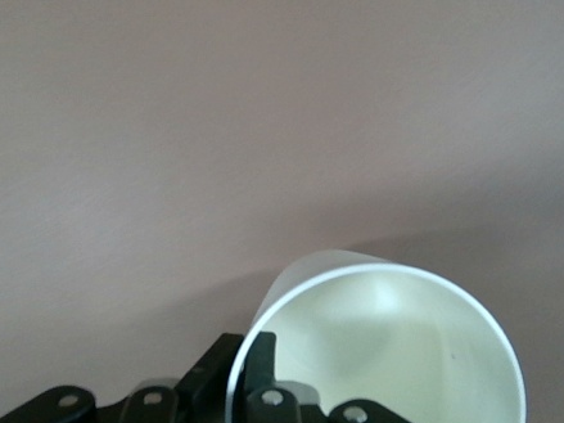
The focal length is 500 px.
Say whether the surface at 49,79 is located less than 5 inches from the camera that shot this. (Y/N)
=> N
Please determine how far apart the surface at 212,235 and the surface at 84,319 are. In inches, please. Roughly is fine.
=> about 3 inches
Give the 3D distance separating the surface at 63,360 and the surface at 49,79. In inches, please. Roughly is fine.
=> about 6 inches
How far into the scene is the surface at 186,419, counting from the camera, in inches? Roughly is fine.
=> about 5 inches
